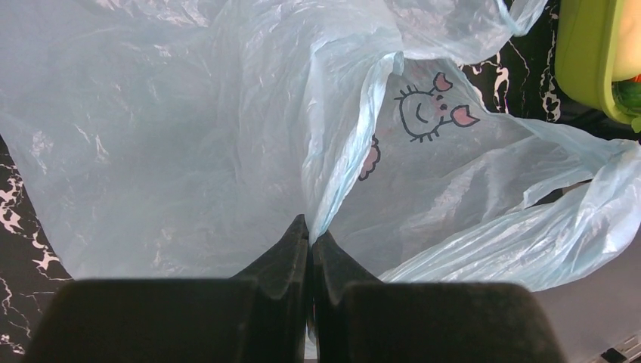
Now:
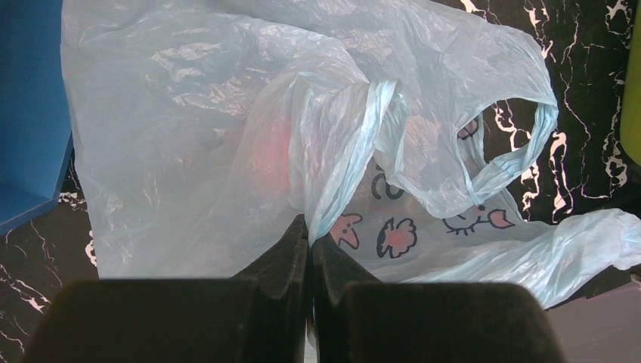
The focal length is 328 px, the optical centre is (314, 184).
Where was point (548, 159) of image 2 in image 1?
[493, 95]
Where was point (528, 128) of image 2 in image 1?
[474, 63]
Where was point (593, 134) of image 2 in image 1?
[532, 69]
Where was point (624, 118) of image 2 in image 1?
[558, 53]
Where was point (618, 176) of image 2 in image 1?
[553, 111]
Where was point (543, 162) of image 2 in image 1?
[488, 98]
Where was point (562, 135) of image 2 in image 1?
[504, 70]
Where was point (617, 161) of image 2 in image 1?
[552, 96]
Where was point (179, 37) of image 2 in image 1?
out of view
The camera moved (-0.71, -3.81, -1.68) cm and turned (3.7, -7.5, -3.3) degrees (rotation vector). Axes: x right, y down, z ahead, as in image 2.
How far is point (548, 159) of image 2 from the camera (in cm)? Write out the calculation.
Same point in image 1: (493, 95)
Lens distortion: small
Corrected for the turn = (493, 95) rotated by (-3.7, 7.5, 3.3) degrees = (555, 123)
Parallax in y = 123 − 159 = -36 px
Pixels from centre = 123 − 184 = -61 px
Depth = (focal length × move down − pixels from centre × move ahead) ÷ parallax = (328 × (-3.81) − (-61) × (-1.68)) ÷ (-36) = (-1249.68 − 102.48) ÷ (-36) = -1352.16 ÷ (-36) = 37.6 cm
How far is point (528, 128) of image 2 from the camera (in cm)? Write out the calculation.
Same point in image 1: (474, 63)
Lens distortion: small
Corrected for the turn = (474, 63) rotated by (-3.7, 7.5, 3.3) degrees = (534, 89)
Parallax in y = 89 − 128 = -39 px
Pixels from centre = 89 − 184 = -95 px
Depth = (focal length × move down − pixels from centre × move ahead) ÷ parallax = (328 × (-3.81) − (-95) × (-1.68)) ÷ (-39) = (-1249.68 − 159.6) ÷ (-39) = -1409.28 ÷ (-39) = 36.1 cm
